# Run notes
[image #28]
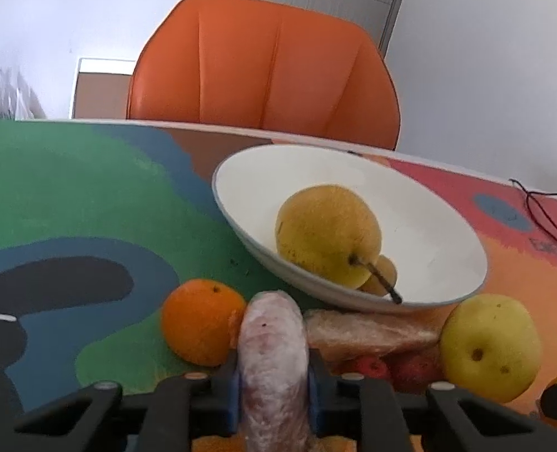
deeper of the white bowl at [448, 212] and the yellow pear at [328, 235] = white bowl
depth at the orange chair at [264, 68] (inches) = 28
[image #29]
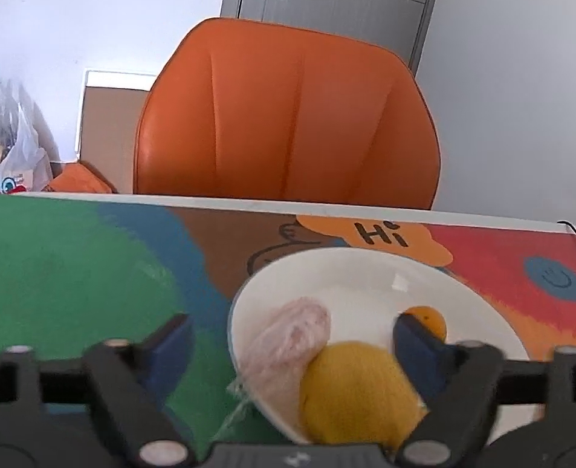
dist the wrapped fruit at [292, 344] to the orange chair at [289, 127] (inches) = 21
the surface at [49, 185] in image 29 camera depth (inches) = 60
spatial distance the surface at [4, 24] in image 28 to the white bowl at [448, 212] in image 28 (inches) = 75
